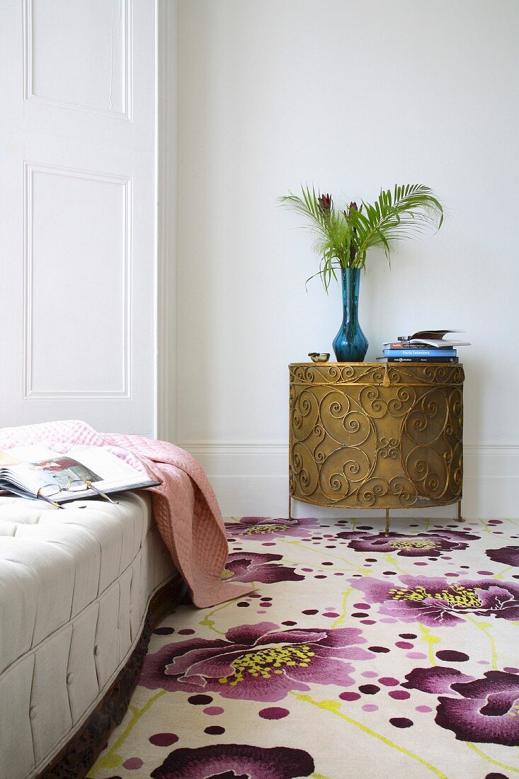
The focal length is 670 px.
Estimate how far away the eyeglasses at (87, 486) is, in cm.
144.5
